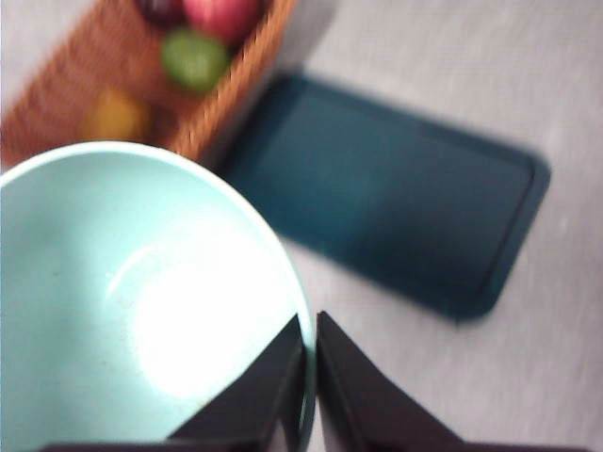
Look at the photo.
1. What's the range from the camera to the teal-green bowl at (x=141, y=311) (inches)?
6.0
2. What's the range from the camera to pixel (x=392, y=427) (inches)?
2.7
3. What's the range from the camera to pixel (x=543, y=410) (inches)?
11.8
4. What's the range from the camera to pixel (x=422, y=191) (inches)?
14.2
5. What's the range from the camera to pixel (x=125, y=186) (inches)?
5.1
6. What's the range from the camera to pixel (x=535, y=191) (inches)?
13.6
